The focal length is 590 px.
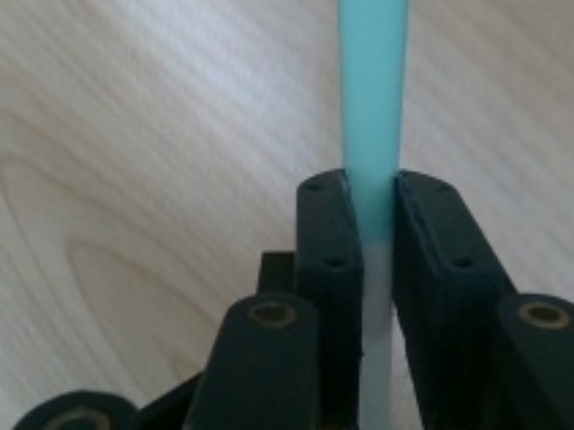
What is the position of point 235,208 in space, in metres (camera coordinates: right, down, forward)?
(-0.013, -0.002, 0.152)

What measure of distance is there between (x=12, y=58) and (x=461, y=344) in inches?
5.38

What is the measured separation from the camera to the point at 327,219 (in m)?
0.089

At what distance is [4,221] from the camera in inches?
6.04

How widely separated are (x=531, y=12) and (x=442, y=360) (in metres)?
0.117

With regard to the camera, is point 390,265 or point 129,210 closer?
point 390,265

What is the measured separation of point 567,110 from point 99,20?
5.01 inches

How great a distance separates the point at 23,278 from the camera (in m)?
0.152

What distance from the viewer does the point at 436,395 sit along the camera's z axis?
8.0cm

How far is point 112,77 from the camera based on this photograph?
0.156m

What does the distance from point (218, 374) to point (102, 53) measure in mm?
119

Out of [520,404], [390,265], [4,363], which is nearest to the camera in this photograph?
[520,404]

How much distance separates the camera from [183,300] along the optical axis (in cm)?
15.1

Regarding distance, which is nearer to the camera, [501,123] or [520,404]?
[520,404]

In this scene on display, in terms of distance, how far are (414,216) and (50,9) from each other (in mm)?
120

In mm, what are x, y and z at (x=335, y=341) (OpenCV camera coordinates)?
(7, 17, 79)

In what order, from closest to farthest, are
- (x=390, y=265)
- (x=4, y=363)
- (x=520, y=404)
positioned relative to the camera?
(x=520, y=404), (x=390, y=265), (x=4, y=363)

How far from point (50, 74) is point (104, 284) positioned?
0.057 meters

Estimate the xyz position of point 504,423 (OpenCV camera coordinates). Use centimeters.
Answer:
(2.7, 2.5, 7.2)

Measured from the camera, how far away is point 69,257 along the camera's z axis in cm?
15.2

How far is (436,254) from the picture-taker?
7.9cm

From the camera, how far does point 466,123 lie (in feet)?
0.501
